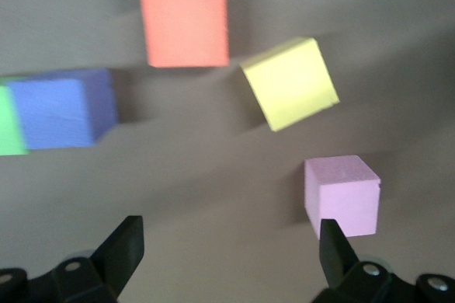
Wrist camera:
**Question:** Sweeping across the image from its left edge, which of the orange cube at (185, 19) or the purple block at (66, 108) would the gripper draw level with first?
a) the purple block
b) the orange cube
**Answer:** a)

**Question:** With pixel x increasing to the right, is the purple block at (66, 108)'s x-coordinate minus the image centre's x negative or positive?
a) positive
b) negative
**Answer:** b)

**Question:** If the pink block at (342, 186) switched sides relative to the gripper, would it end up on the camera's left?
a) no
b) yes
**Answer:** b)

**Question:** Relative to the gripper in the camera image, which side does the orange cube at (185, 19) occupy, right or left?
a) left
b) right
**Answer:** a)

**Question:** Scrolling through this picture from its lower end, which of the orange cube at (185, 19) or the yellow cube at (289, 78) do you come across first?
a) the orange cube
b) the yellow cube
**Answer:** b)

